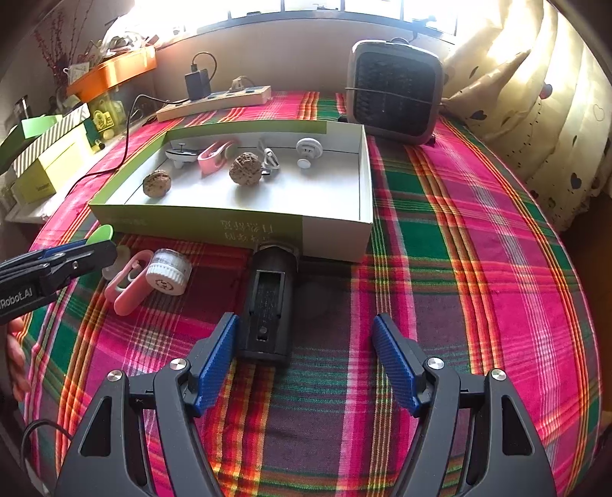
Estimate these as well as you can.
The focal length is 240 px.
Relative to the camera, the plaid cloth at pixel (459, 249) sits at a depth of 15.4 centimetres.
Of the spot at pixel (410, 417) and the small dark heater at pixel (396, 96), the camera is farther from the small dark heater at pixel (396, 96).
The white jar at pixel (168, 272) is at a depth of 11.7 centimetres.
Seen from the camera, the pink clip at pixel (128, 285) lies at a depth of 12.5 centimetres.
